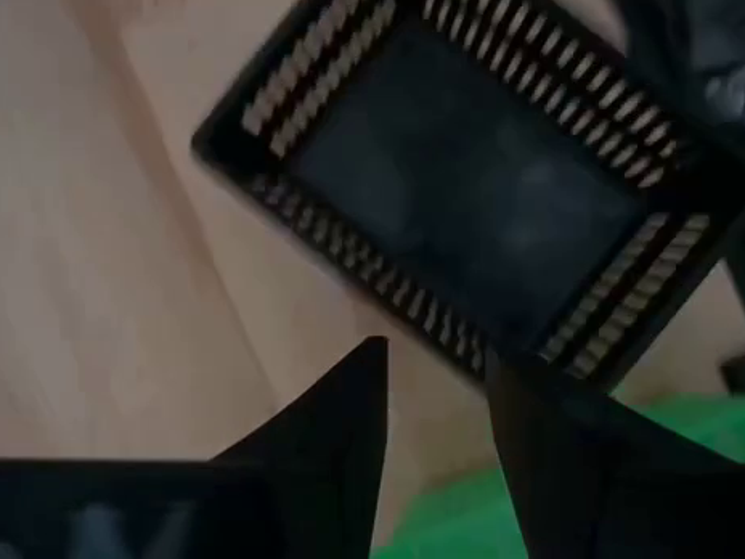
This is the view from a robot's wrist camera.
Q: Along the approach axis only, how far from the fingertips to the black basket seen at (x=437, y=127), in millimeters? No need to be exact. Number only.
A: 133
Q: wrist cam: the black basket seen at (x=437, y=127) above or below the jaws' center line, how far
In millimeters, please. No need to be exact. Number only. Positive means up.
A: 39
